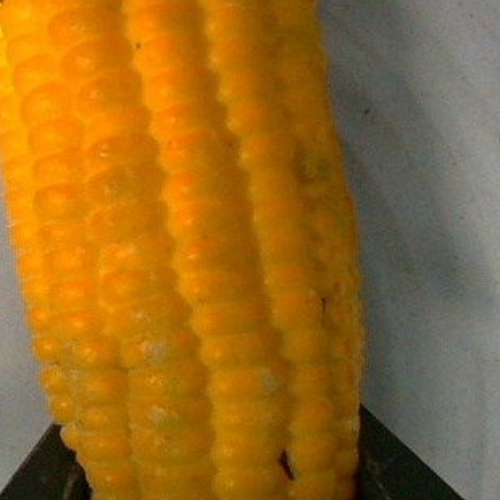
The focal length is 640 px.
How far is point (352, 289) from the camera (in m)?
0.079
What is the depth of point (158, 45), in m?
0.070
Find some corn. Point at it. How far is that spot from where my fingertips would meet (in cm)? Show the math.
Where the fingertips would meet: at (207, 398), depth ≈ 10.0 cm
Corn: at (183, 231), depth ≈ 6.9 cm
Forward = object depth - fingertip depth = 6.9 - 10.0 = -3.1 cm
Right of the fingertips ≈ -0.5 cm
Down from the fingertips ≈ -2.5 cm
Straight-line distance = √(forward² + right² + down²) = √((-3.1)² + (-0.5)² + (-2.5)²) = 4.0 cm
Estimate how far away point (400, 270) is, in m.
0.126
